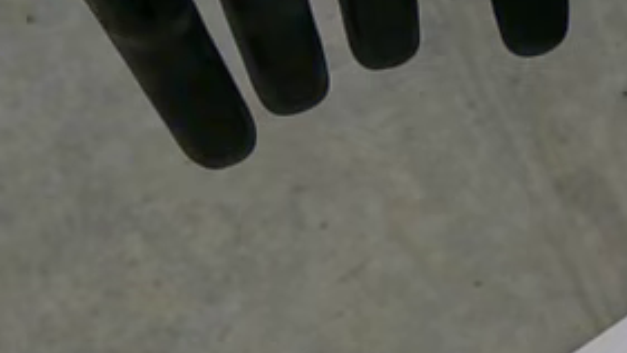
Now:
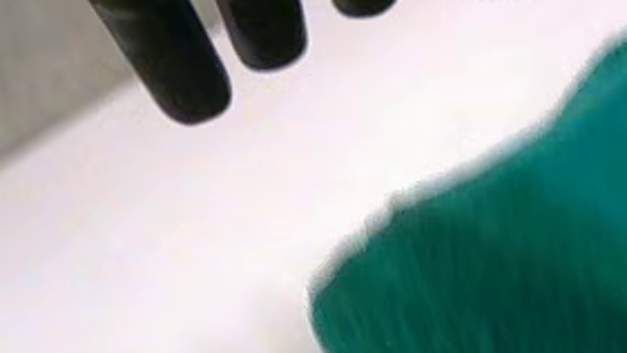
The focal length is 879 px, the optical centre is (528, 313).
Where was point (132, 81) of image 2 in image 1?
out of view
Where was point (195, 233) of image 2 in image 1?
out of view
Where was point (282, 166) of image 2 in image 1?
out of view
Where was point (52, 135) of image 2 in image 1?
out of view
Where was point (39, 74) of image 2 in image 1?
out of view
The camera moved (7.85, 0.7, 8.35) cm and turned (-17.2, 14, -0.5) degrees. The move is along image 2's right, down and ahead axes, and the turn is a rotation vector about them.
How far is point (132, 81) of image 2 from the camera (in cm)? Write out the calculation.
Same point in image 1: out of view, so can't triangulate
Depth ≈ 55.6 cm
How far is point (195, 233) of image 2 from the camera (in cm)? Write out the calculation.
Same point in image 1: out of view, so can't triangulate
Depth ≈ 35.9 cm
